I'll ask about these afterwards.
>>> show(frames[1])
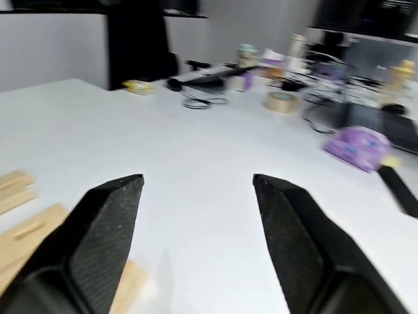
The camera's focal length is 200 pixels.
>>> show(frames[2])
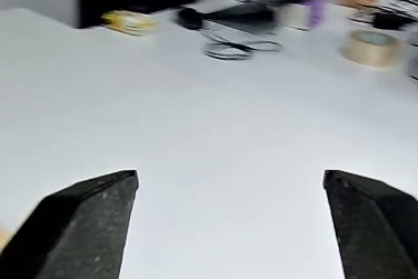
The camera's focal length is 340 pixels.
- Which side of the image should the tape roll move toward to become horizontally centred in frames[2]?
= left
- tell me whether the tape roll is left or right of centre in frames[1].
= right
